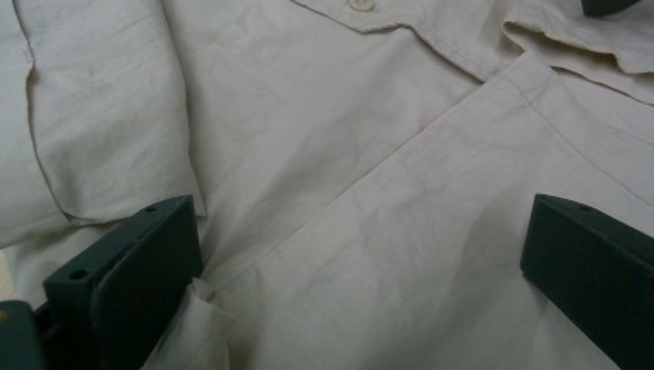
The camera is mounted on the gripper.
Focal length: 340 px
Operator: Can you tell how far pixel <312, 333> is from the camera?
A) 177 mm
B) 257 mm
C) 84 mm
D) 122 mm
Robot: C
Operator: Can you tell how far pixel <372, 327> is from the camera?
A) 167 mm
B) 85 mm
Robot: B
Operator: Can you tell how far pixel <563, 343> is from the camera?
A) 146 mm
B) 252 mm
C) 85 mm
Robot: C
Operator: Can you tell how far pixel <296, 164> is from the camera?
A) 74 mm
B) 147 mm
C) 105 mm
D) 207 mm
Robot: C
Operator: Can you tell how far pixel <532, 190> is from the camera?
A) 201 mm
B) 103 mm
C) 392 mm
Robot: B
